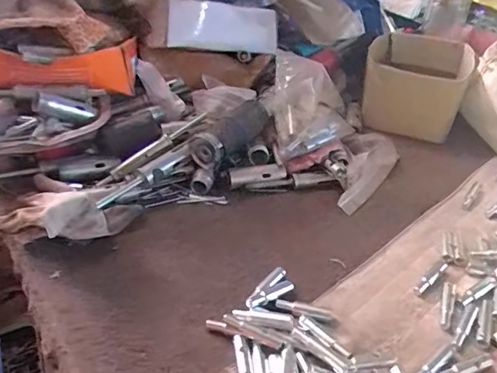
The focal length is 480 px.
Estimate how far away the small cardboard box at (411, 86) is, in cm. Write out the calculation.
Edges: (365, 65), (468, 87)
Physical size ≈ 16.3 cm
Size in the image = √((468 - 365)² + (87 - 65)²) = 105 px
Depth = focal length · physical size / size in the image = 480 · 16.3 / 105 = 74.5 cm
